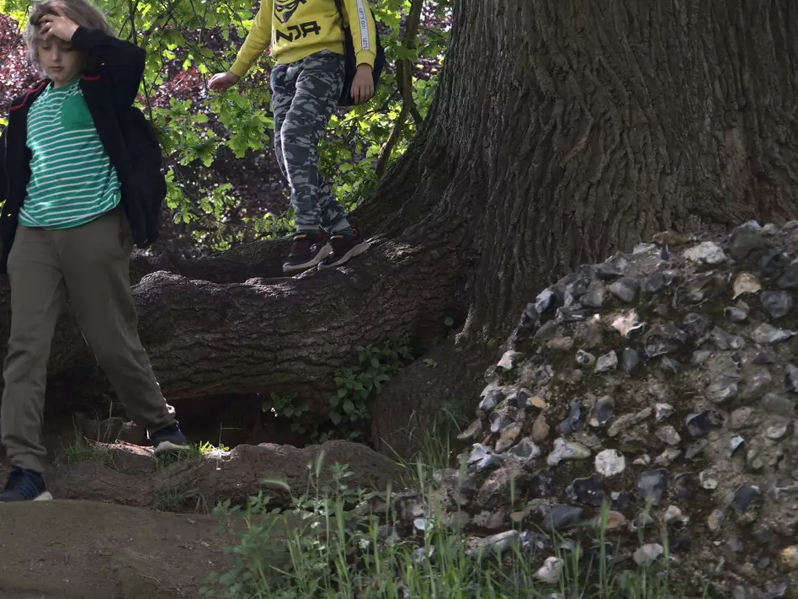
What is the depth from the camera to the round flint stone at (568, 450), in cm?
380.7
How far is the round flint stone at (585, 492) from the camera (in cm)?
368.2
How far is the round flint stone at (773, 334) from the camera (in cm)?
386.9
